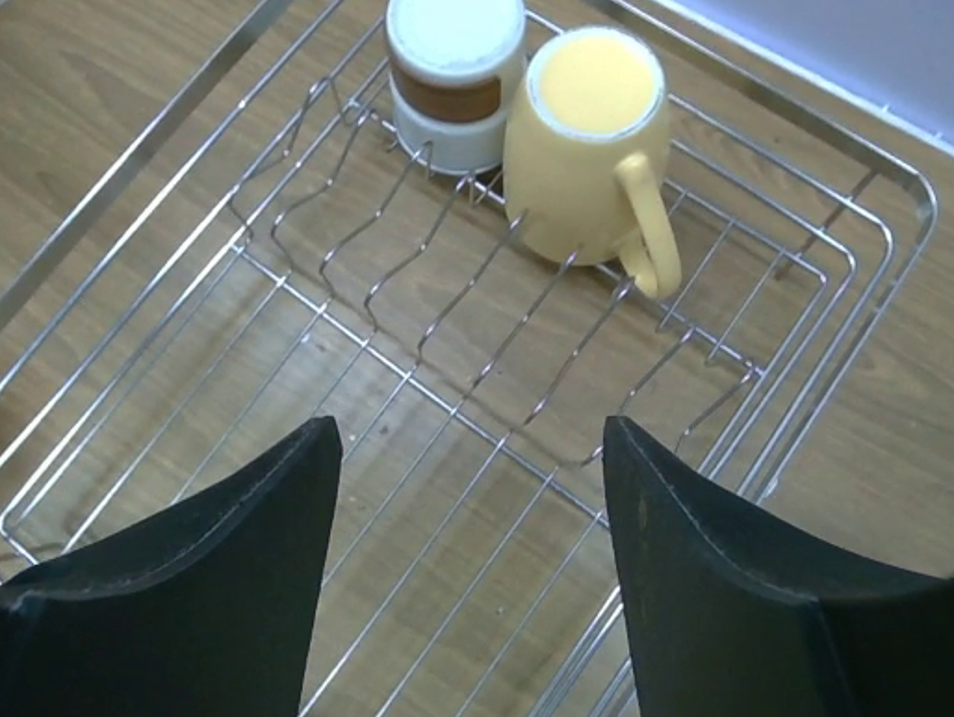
Prompt: Should the gripper move to the right or to the left in order to line up with the rack at <264, 270>?
Response: left

Prompt: In the picture, is the yellow mug further left or further right than the rack at <264, 270>?
Response: right

Prompt: Vertically in the image, from the rack at <264, 270> to the yellow mug: up or down?
Response: up

Prompt: In the direction the gripper is pointing, would moving 80 millimeters take the fingertips beyond the yellow mug?
Response: nope

Prompt: Would a 100 millimeters advance along the gripper axis move the fingertips beyond the level of the rack at <264, 270>?
Response: nope

